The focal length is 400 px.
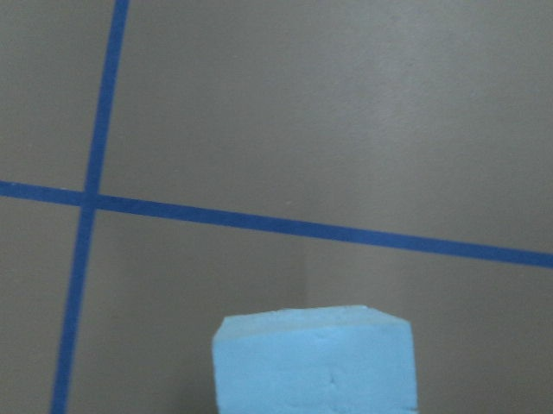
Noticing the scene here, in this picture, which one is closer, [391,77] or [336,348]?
[336,348]

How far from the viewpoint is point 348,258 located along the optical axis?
25.9 cm

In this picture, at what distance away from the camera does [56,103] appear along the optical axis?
0.270 metres

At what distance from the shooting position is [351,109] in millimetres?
272

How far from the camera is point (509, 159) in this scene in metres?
0.269

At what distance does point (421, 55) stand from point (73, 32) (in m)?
0.242

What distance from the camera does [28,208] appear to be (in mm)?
260

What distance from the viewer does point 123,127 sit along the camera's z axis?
268mm

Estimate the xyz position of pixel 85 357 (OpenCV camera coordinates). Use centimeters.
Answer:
(-12.0, 9.5, 24.9)

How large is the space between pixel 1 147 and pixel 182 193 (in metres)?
0.126

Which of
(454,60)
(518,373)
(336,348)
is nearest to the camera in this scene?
(336,348)

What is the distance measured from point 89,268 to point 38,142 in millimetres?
92

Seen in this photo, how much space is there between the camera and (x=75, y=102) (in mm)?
270

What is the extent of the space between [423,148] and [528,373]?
0.158 meters

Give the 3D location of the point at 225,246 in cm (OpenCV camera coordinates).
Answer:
(-3.3, 2.6, 25.9)

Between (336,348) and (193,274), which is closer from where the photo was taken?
(336,348)

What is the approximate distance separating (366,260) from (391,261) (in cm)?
1.6

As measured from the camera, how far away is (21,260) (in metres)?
0.256

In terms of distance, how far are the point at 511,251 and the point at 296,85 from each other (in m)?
0.180

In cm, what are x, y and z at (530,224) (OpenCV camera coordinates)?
(16.8, 1.3, 26.3)

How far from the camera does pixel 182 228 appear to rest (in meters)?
0.260

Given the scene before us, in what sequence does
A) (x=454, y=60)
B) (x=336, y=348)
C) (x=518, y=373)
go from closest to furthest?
1. (x=336, y=348)
2. (x=518, y=373)
3. (x=454, y=60)

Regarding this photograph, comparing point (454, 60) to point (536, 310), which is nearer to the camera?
point (536, 310)
